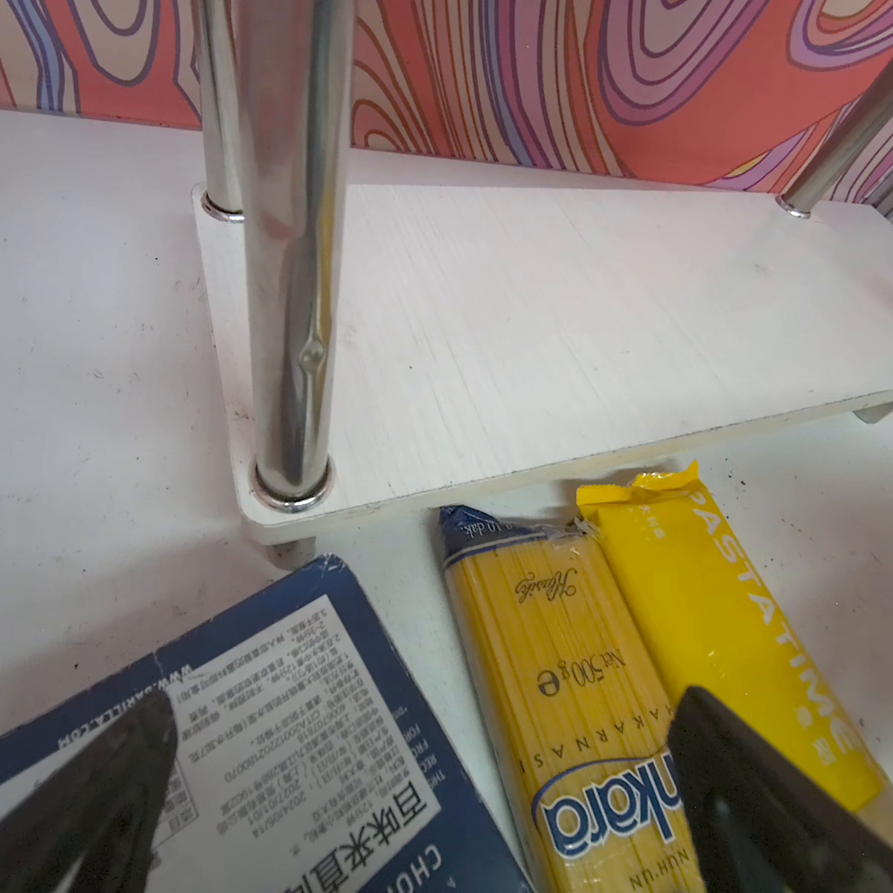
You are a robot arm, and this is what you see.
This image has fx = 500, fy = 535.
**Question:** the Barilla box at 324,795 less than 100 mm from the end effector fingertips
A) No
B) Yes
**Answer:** B

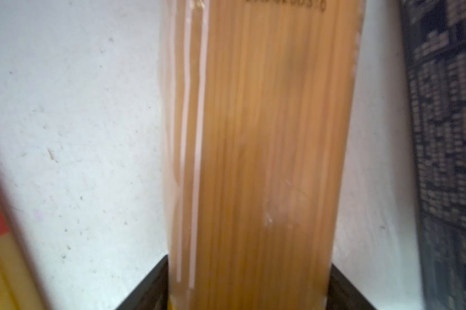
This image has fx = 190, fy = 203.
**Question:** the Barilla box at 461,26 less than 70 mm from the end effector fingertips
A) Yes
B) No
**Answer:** B

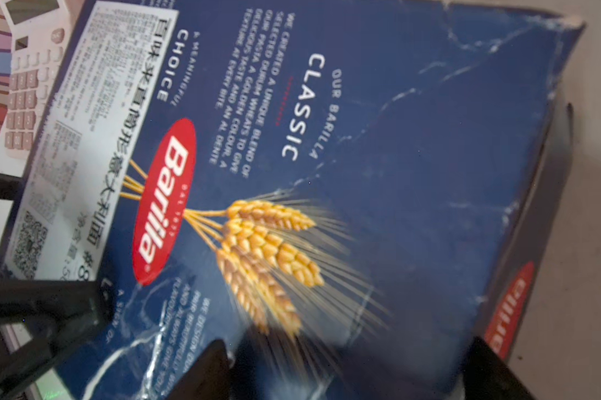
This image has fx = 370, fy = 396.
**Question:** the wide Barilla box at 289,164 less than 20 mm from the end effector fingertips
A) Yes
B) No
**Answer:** B

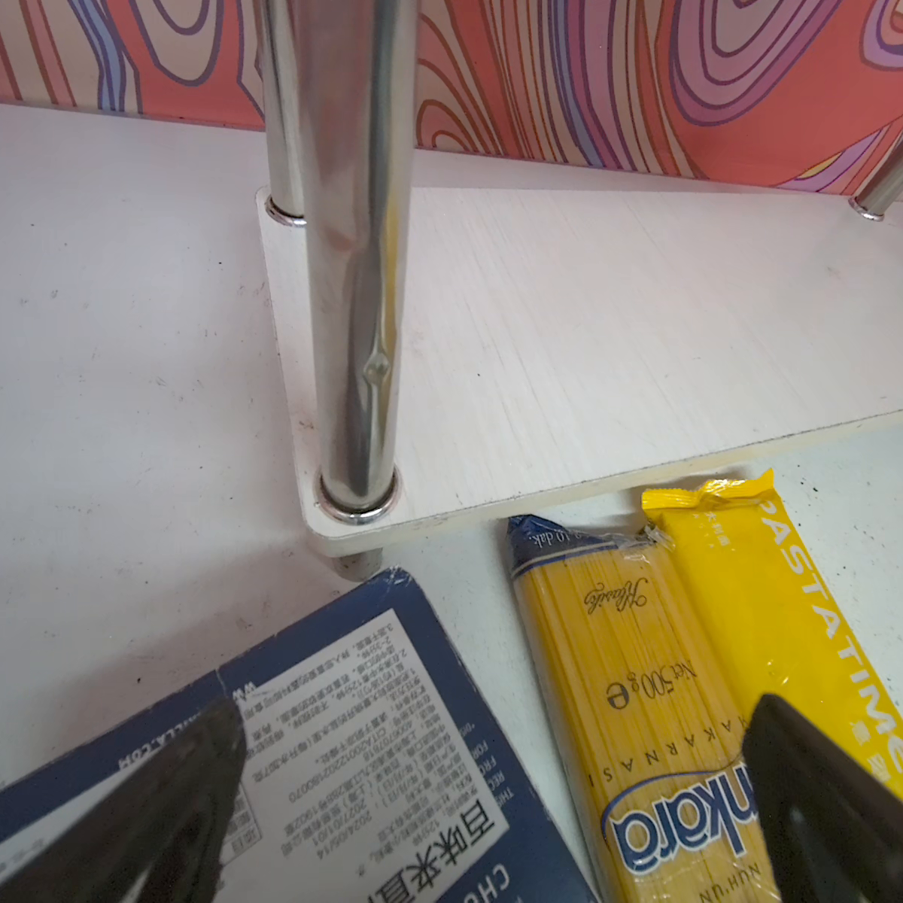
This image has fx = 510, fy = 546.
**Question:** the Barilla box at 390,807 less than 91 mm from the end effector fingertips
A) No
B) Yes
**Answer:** B

